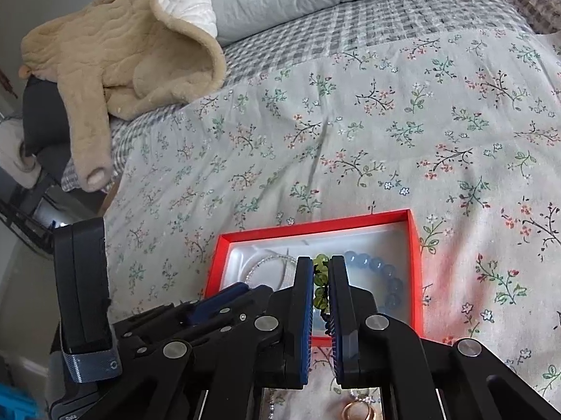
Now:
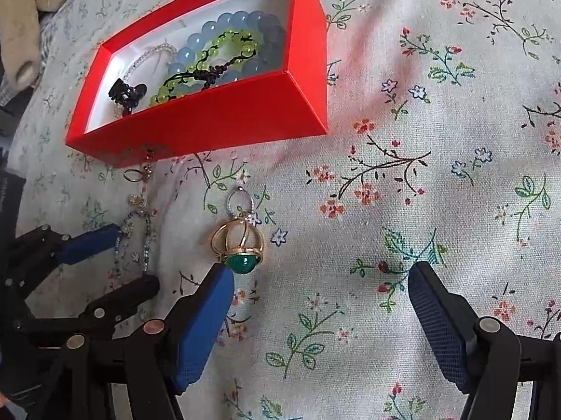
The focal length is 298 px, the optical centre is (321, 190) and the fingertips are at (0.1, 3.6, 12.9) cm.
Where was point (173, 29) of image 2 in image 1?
[296, 244]
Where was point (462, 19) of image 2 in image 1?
[521, 238]
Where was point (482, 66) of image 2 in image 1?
[532, 284]
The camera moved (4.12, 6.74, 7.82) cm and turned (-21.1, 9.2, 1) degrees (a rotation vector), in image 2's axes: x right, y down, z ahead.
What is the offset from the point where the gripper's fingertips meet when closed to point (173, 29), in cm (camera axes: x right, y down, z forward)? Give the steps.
Same point in image 1: (296, 244)
Lens distortion: too large to triangulate
Depth ≈ 16.9 cm
Right of the camera ≈ -10.4 cm
Down from the camera ≈ -11.3 cm
Offset = (right, down, depth) − fingertips = (-10.4, -11.3, 16.9) − (0.1, 3.6, 12.9) = (-10.5, -14.9, 4.0) cm
Between the fingers? no
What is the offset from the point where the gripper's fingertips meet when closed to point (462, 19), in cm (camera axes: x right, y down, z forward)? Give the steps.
Same point in image 1: (521, 238)
Lens distortion: too large to triangulate
Depth ≈ 15.4 cm
Right of the camera ≈ 9.1 cm
Down from the camera ≈ -11.1 cm
Offset = (right, down, depth) − fingertips = (9.1, -11.1, 15.4) − (0.1, 3.6, 12.9) = (9.0, -14.7, 2.5) cm
Between the fingers? no
